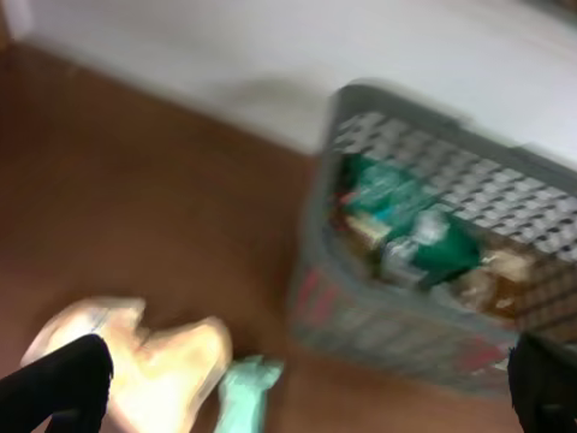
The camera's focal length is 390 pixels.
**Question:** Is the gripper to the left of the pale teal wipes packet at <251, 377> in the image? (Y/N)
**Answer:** N

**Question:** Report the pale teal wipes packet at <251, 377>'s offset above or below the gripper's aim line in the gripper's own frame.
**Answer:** down 31.2 cm

